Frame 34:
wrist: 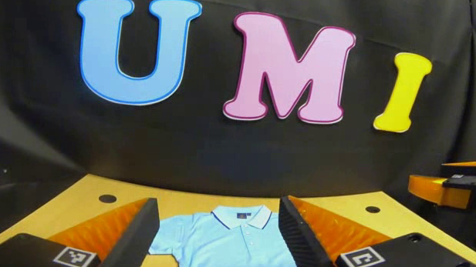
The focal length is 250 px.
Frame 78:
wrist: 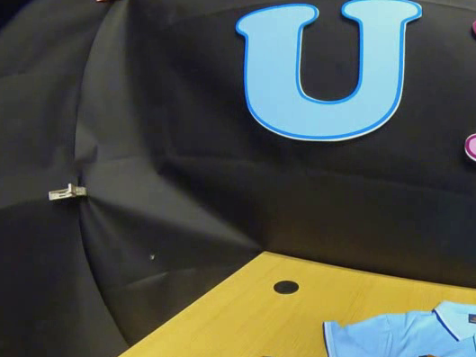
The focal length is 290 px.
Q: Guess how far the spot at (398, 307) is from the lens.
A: 0.392 m.
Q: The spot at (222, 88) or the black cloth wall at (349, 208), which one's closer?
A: The black cloth wall at (349, 208).
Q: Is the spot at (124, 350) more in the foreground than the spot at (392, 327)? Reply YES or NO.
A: NO.
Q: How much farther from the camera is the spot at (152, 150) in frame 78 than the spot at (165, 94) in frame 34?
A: 0.123 m.
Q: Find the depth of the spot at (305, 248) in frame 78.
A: 0.603 m.
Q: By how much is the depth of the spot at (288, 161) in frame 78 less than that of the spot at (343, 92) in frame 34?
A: 0.094 m.
